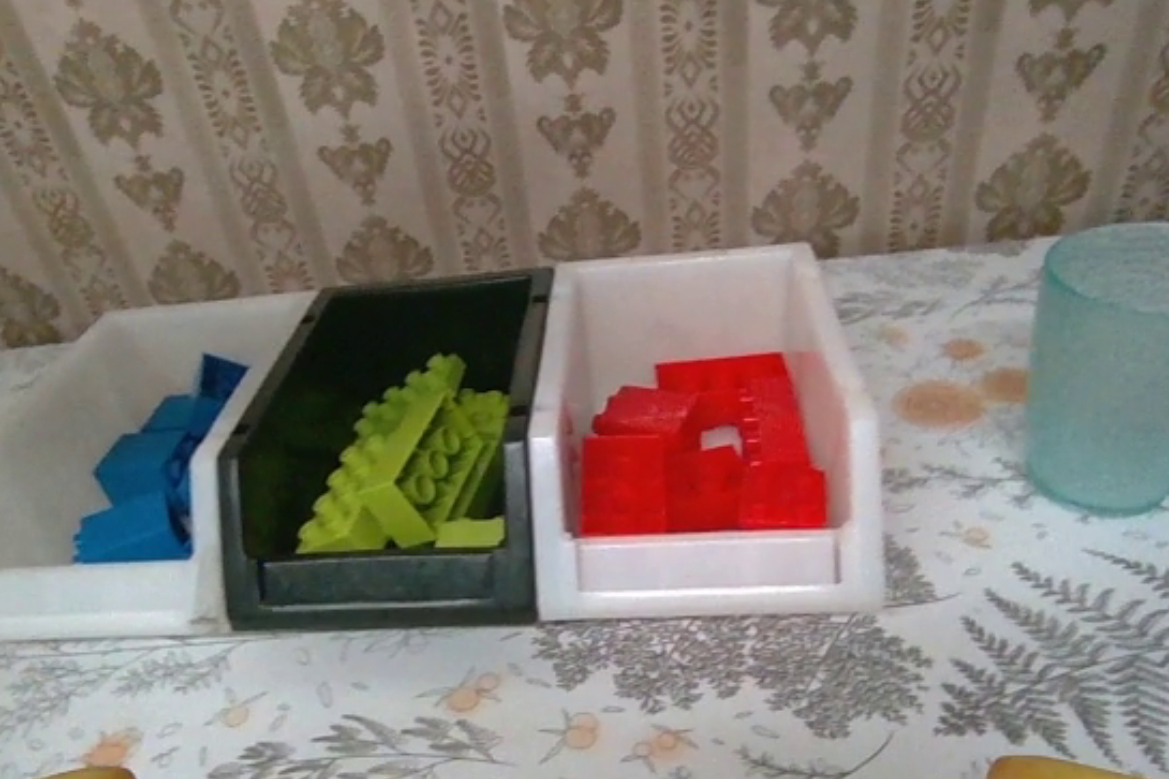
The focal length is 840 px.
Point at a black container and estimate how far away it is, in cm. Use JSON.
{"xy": [363, 337], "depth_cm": 42.8}
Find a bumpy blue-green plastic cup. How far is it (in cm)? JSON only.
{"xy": [1131, 365], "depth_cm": 28.7}
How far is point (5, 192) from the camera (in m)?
0.56
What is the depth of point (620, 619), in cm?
30.1
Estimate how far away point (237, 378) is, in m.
0.43
